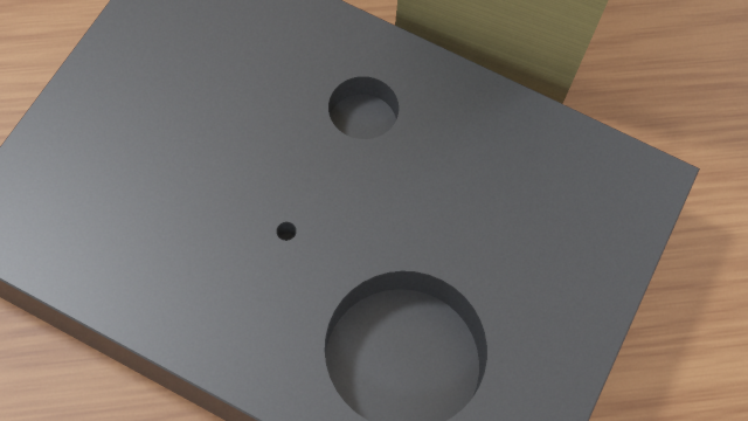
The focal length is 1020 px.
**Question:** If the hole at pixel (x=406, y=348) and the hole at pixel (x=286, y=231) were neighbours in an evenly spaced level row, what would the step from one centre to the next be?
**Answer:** 4.7 centimetres

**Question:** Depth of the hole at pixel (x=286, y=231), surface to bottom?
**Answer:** 0.9 centimetres

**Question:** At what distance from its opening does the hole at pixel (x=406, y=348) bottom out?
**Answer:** 1.6 centimetres

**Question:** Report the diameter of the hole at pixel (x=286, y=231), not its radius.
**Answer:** 0.6 centimetres

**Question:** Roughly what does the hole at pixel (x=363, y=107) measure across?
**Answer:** 2.1 centimetres

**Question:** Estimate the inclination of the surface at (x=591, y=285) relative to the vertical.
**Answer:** 90 degrees

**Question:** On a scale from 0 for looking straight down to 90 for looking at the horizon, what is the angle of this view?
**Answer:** 22 degrees

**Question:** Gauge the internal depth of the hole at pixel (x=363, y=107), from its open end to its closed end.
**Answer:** 1.1 centimetres

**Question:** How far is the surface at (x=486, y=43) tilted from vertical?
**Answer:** 0 degrees

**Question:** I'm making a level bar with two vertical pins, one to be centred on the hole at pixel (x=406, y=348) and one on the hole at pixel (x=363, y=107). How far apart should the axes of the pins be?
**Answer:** 7.3 centimetres

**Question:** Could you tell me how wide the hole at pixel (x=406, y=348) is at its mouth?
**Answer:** 4.4 centimetres

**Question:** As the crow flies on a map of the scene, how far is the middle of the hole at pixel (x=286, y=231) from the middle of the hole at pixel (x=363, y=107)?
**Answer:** 4.5 centimetres

